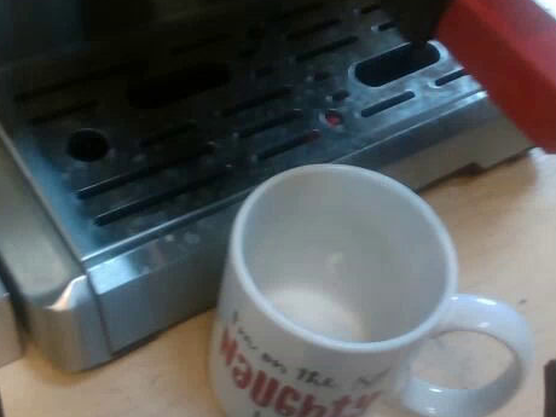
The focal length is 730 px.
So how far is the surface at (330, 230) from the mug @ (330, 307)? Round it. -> about 5 cm
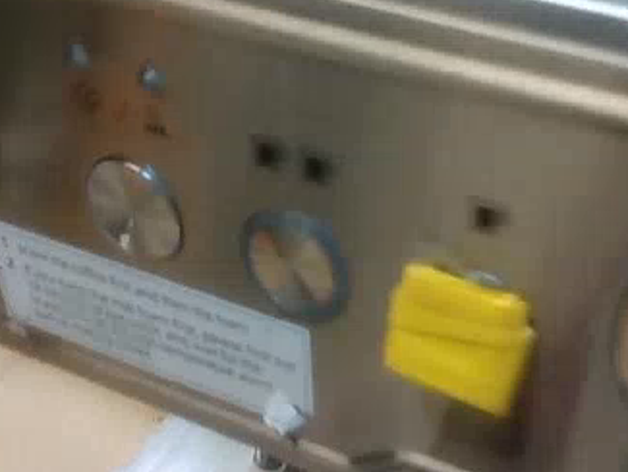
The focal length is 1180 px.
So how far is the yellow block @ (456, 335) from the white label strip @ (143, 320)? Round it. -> about 7 cm
